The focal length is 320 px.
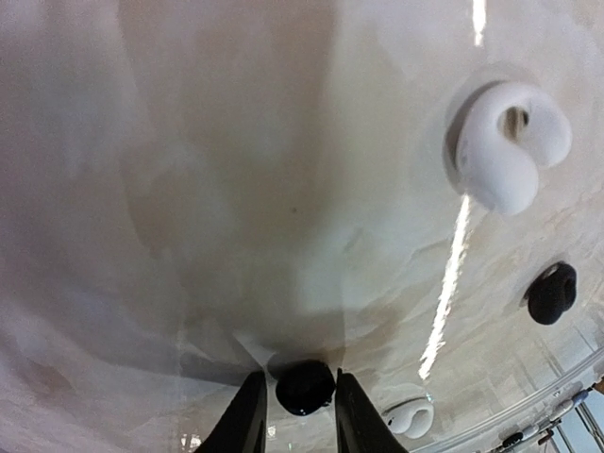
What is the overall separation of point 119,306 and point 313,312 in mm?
47

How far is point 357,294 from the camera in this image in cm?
7.6

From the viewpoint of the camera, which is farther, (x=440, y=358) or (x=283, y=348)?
(x=440, y=358)

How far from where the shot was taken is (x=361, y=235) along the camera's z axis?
0.065m

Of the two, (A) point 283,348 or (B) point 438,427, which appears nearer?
(A) point 283,348

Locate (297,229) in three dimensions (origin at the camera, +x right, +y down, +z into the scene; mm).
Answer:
(0, 1, 62)

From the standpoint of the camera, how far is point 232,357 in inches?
3.28

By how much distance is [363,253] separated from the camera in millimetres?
68

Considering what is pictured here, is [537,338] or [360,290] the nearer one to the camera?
[360,290]

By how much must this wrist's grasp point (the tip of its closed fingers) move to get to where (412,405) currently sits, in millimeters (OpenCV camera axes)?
(54, 35, 38)

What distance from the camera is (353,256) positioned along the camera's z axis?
6.9 cm

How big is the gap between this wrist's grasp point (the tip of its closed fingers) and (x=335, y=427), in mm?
68

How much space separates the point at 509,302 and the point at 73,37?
14.0cm

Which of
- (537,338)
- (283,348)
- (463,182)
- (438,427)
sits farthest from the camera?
(438,427)

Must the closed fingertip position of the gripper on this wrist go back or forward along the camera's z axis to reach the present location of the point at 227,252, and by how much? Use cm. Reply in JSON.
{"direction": "back", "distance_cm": 3.1}

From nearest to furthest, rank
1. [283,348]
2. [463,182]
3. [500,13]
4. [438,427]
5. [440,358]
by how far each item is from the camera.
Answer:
[500,13]
[463,182]
[283,348]
[440,358]
[438,427]

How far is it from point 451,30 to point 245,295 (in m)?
0.067

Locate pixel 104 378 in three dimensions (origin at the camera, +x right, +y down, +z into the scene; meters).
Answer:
(-0.064, 0.051, 0.083)

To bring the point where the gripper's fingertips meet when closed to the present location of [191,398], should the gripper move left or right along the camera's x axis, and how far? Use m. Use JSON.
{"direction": "left", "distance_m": 0.038}

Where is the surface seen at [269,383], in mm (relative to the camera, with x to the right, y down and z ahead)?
(-10, 53, 96)

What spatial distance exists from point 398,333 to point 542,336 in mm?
114

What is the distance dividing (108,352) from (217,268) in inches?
1.89

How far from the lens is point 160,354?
3.08 inches

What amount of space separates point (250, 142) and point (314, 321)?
49mm

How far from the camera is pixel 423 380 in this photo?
0.121m

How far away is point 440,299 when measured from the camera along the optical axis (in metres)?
0.085

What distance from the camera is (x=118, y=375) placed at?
0.270 ft
